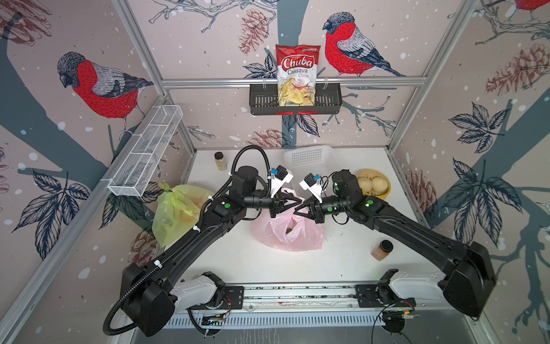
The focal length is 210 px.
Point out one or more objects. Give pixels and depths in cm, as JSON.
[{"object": "green plastic bag", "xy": [177, 211], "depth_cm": 81.7}, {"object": "Chuba cassava chips bag", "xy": [296, 64], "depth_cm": 86.4}, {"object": "pale spice jar black lid", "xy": [221, 164], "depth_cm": 109.2}, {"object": "orange spice jar black lid", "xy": [380, 252], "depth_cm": 78.9}]
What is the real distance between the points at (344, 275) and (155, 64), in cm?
115.7
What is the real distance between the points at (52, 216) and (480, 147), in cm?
128.5
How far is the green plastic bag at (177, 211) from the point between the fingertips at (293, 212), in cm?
46.2
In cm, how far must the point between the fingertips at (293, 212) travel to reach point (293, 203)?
4.6
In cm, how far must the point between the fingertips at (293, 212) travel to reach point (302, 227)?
5.8
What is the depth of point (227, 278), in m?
0.803
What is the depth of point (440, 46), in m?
0.841
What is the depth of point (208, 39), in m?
0.822
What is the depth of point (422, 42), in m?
0.852
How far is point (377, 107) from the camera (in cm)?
110.7
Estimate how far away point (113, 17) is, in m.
0.711
